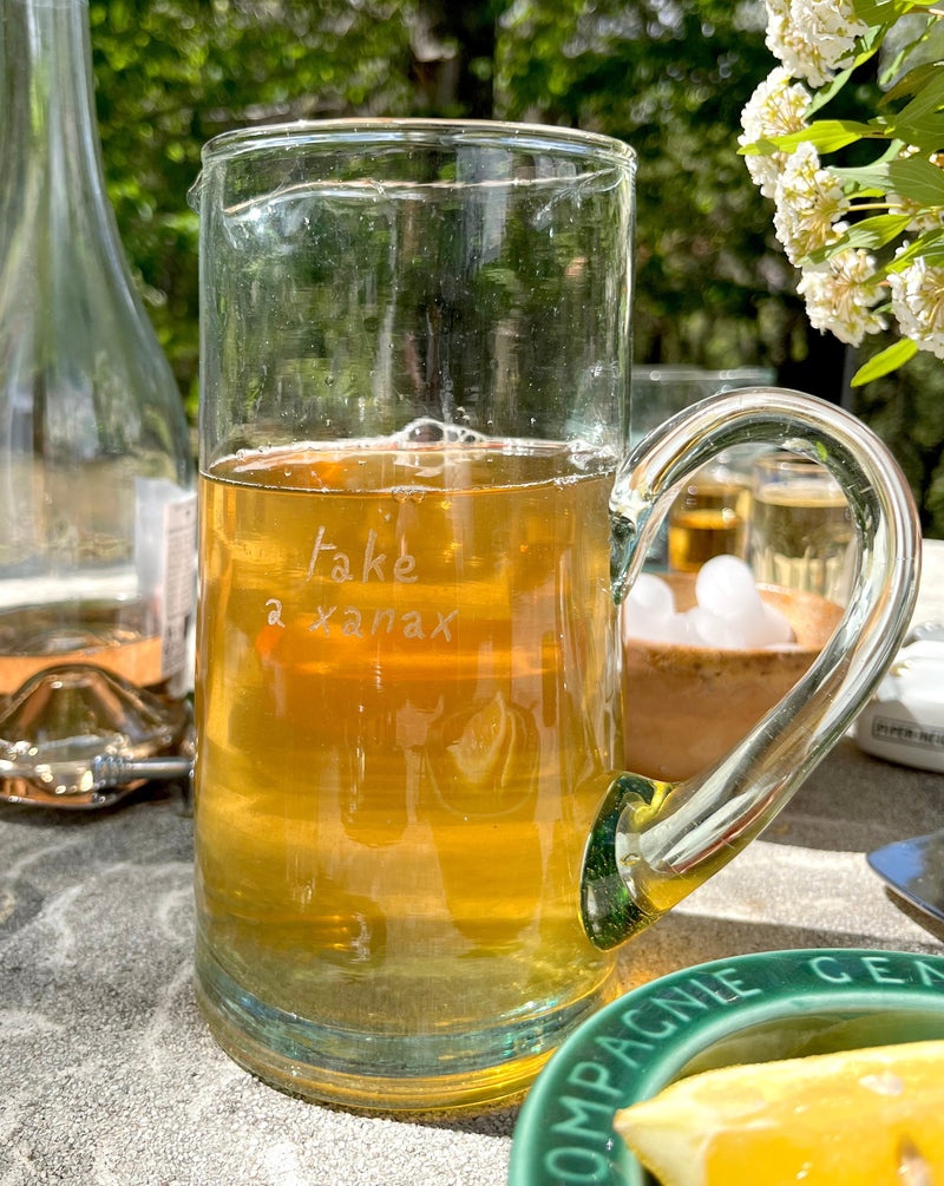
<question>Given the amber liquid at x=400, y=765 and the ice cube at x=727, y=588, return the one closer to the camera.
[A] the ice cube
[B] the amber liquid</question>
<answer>B</answer>
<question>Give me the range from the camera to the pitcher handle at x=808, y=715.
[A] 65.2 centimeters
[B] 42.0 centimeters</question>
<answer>B</answer>
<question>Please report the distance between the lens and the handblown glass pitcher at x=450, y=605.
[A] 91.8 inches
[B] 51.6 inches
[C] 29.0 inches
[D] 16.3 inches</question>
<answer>D</answer>
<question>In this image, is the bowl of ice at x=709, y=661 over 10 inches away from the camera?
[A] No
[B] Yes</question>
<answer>B</answer>
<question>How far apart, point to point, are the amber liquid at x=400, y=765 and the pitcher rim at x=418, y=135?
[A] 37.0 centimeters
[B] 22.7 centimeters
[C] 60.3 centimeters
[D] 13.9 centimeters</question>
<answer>D</answer>
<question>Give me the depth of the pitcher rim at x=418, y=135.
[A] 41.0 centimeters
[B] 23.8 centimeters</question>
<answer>A</answer>
